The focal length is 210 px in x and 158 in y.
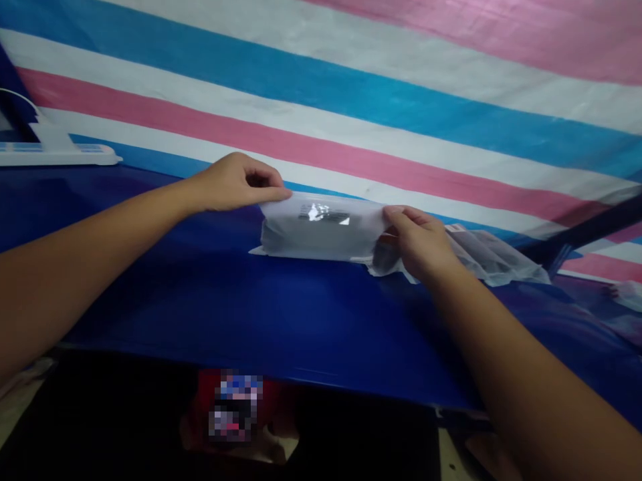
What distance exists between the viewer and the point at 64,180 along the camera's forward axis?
0.321 m

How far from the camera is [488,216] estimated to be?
1.762 ft

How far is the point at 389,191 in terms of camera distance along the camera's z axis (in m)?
0.489

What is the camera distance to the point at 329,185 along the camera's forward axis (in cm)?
47.2

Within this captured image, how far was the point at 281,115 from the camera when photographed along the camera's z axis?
359mm

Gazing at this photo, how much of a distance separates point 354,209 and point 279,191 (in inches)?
4.26

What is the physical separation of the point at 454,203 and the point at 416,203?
82 mm

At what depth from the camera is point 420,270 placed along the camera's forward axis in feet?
0.902

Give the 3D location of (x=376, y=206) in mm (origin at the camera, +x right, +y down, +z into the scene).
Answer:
(72, -61, 298)

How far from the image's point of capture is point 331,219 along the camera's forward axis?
10.87 inches

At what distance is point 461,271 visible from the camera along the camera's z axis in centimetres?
25.5

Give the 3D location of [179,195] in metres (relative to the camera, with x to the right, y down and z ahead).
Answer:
(-0.136, -0.058, 0.181)

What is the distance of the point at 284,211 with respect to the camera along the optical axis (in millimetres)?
257

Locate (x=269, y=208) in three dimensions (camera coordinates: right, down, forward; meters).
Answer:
(-0.066, -0.054, 0.255)
